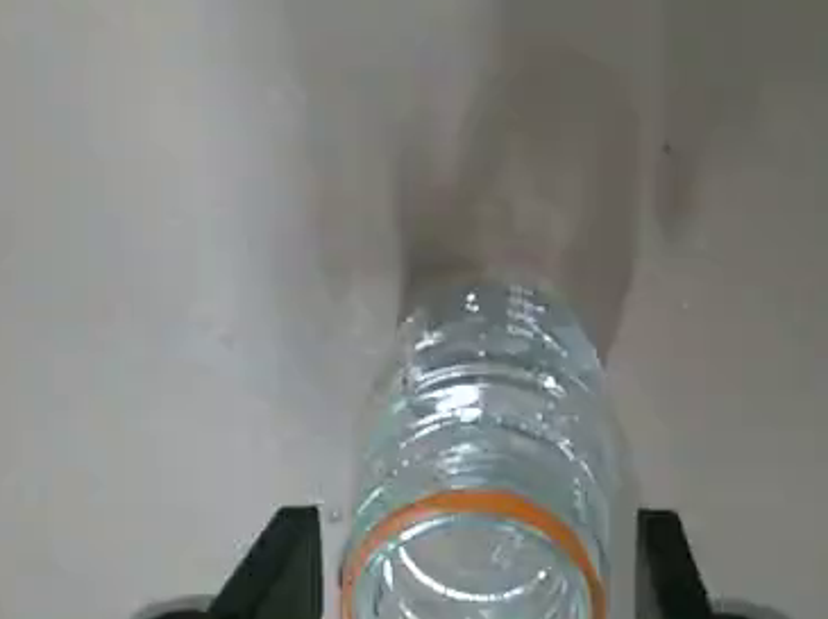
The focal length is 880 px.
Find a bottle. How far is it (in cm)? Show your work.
Location: (475, 561)
Opposite edges: (359, 490), (610, 510)
Size in the image = √((610 − 359)² + (510 − 490)²) = 252 px
True size ≈ 4.6 cm
Distance from the camera = focal length × true size ÷ size in the image = 880 × 4.6 ÷ 252 = 16.1 cm
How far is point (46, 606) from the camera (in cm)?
24.8
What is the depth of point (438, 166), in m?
0.215
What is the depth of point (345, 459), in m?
0.236
